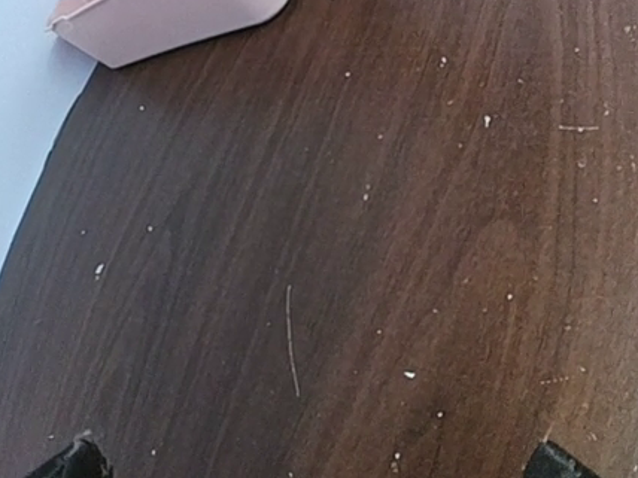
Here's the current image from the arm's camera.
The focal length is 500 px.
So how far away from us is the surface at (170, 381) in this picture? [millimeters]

Maybe 264 millimeters.

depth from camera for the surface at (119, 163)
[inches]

Depth: 14.5 inches.

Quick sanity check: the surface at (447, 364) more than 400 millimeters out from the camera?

no

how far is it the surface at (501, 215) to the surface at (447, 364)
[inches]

Around 2.6 inches, point to point.

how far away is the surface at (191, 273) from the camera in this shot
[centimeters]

Roughly 28.5 centimeters from the viewpoint.

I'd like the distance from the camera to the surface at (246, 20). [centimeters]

Around 33.2 centimeters.

